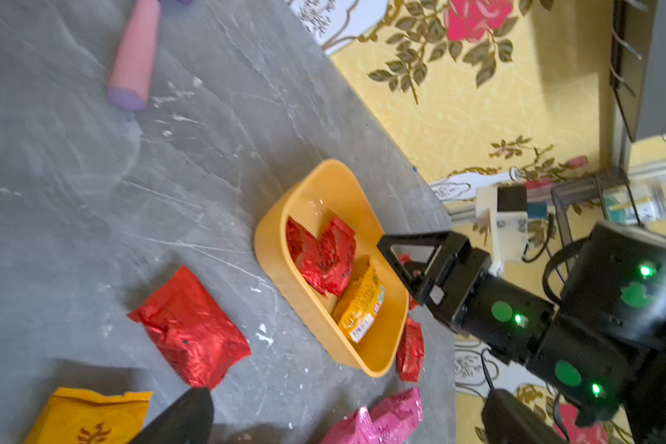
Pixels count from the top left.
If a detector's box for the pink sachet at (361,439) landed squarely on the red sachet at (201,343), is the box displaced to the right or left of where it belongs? left
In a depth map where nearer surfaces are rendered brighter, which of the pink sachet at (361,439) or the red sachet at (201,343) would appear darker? the pink sachet
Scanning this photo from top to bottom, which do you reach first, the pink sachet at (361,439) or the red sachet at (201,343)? the red sachet
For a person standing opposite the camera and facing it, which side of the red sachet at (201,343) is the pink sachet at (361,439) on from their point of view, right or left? left
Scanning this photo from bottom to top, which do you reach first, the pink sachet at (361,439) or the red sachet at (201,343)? the pink sachet
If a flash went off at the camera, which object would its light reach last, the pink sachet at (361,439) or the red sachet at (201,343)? the pink sachet
